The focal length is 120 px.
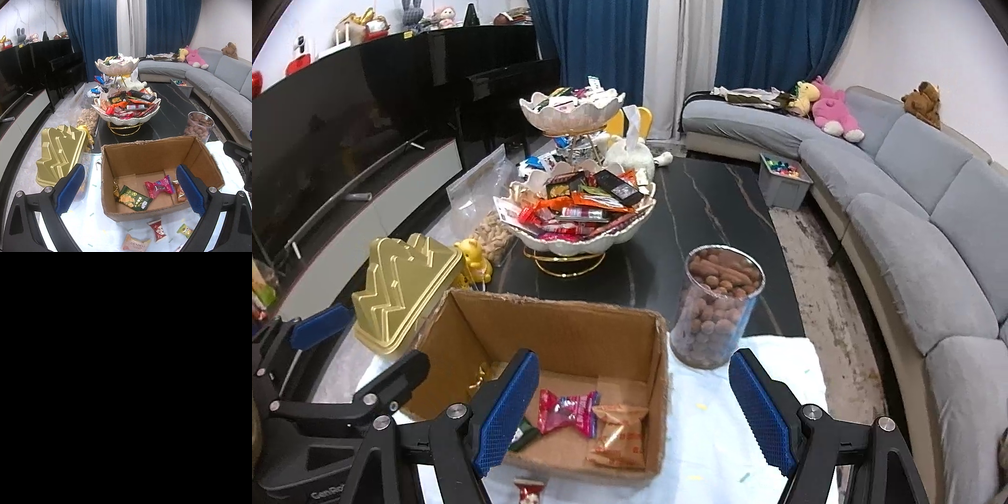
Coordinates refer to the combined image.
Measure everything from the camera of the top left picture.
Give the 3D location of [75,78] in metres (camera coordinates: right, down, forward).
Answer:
(-0.846, -0.788, 1.735)

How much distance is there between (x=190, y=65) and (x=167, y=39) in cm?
81.4

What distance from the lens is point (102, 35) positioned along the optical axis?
1794 mm

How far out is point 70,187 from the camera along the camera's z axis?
78 millimetres

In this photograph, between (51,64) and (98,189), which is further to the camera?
(51,64)

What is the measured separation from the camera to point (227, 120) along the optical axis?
0.820 metres

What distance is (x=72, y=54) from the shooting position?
1.679 m

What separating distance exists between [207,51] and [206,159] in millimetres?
2559

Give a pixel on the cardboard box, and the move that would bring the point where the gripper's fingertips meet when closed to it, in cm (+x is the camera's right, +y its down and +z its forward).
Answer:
(156, 170), offset (9.0, 9.7, 20.9)

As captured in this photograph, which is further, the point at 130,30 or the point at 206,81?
the point at 130,30

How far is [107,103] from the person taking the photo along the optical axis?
0.473m

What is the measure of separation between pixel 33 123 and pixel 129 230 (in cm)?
140.5

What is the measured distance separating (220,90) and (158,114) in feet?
2.895

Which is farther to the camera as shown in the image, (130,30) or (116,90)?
(130,30)

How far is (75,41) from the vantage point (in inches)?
74.82

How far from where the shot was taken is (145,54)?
85.50 inches

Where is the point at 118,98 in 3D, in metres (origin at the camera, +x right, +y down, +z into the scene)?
(-0.037, -0.128, 0.539)

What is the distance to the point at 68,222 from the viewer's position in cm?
22.4
